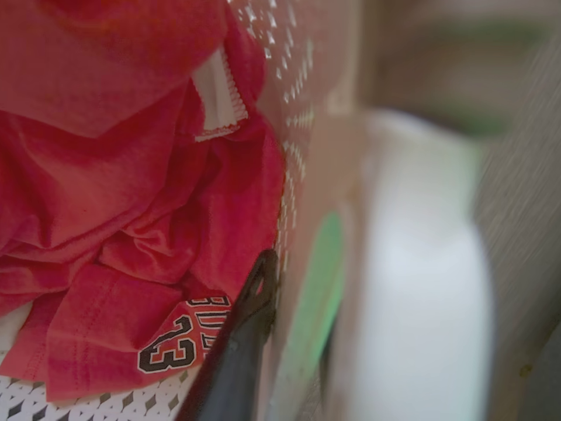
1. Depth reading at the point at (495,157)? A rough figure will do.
Estimated at 0.16 metres.
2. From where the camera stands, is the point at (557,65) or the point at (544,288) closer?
The point at (557,65) is closer.
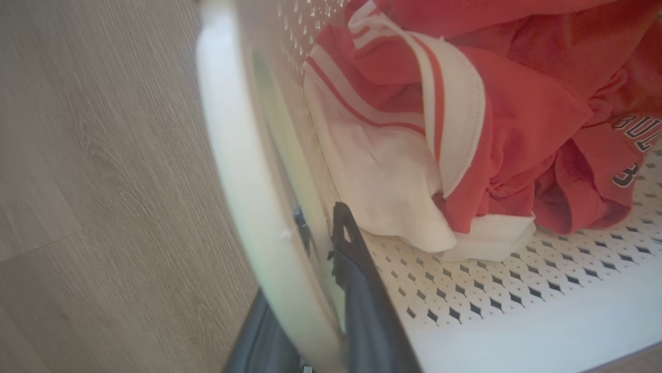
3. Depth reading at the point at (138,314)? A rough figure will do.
Estimated at 0.36 metres.
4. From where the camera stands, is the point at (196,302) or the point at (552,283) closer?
The point at (552,283) is closer.
